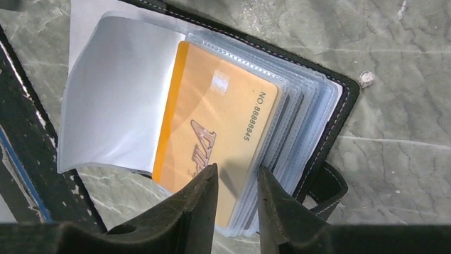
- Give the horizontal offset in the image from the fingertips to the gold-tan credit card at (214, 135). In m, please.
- left 0.011 meters
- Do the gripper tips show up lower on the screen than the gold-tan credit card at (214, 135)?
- yes
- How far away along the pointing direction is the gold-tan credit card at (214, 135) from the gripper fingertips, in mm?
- ~14 millimeters
